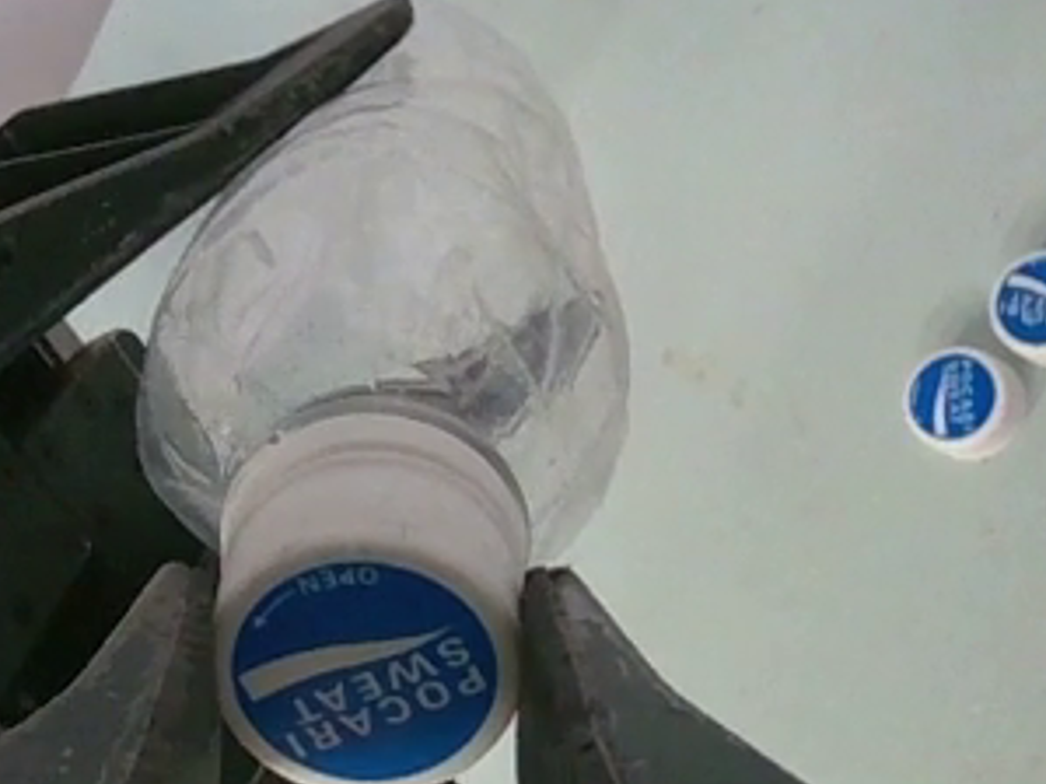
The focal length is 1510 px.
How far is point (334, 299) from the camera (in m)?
0.173
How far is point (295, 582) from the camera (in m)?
0.131
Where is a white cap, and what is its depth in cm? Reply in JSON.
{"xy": [376, 547], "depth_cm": 13.0}
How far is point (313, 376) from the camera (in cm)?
16.8
